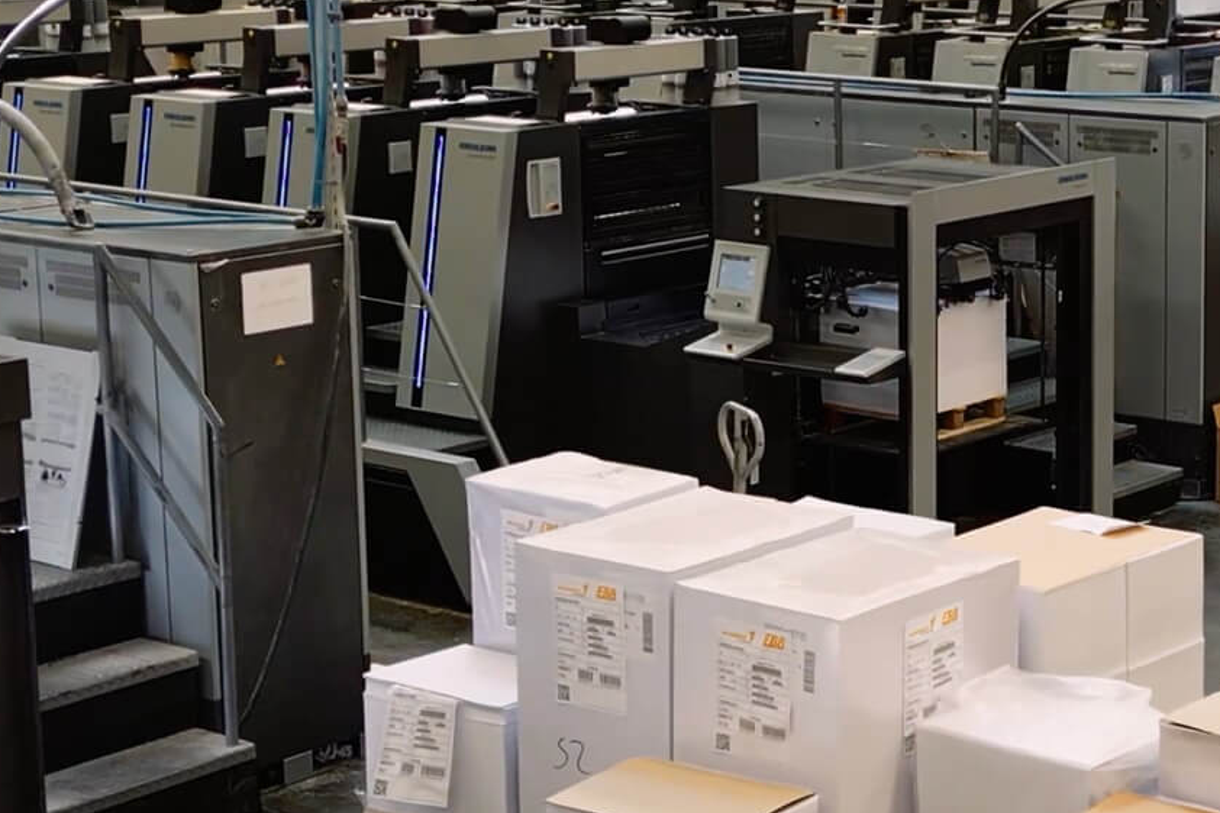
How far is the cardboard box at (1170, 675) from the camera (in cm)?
527.0
